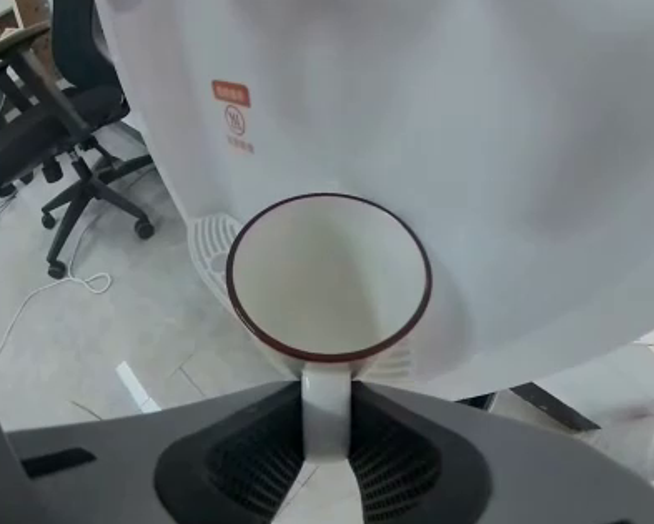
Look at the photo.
[request] The cup at <327, 271> — depth, in m?
[reply] 0.105 meters or so.
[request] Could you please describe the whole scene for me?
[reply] A gripper with black ribbed fingers holds a white mug with a dark reddish-brown rim by its handle, in front of a large, smooth white surface with a small slotted tray. A red and white label with a round symbol is stuck on the white surface. To the left, a black office chair on wheels stands on a pale grey floor with a white cable lying nearby.
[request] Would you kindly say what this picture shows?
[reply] It shows a gripper holding a white, dark-rimmed mug by its handle in front of a smooth white surface, with an office chair in the background.
[request] Tell me how far into the scene the grille at <210, 242> sits, measured from the camera. Report lengths in m.
[reply] 0.216 meters, roughly.
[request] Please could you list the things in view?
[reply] Mug, gripper, office chair, white cable, red label, slotted tray
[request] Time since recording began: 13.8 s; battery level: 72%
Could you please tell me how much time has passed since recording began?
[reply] 13.8 s
